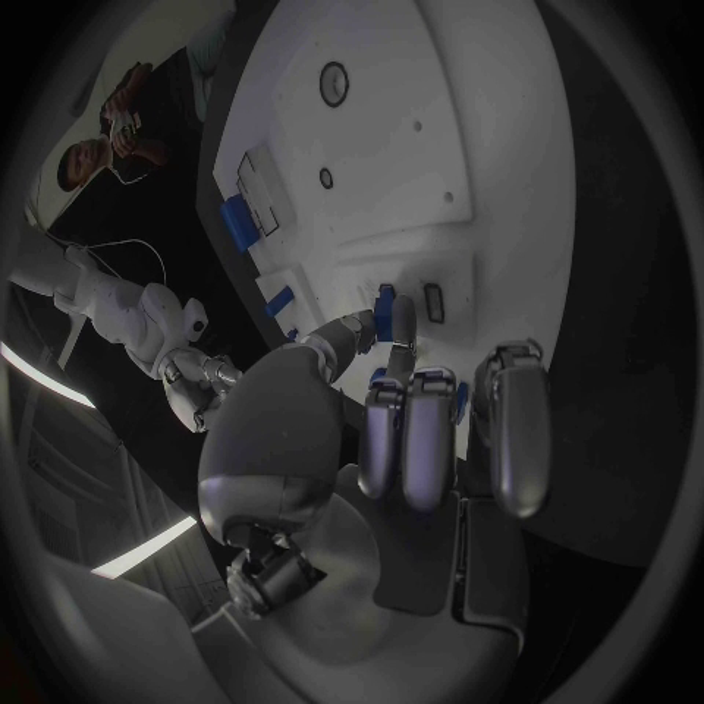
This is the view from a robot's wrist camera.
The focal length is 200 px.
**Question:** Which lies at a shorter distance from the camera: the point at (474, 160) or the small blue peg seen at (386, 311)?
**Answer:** The point at (474, 160).

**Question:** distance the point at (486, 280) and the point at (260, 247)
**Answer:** Approx. 28.5 centimetres.

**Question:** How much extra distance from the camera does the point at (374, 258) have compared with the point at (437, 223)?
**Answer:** Approx. 4.8 centimetres.

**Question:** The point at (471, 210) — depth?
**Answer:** Approx. 7.6 centimetres.

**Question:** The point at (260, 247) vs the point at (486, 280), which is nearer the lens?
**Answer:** The point at (486, 280).

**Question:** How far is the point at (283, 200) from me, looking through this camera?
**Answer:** Approx. 15.7 centimetres.

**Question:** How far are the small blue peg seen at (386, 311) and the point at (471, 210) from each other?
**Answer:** Approx. 7.0 centimetres.

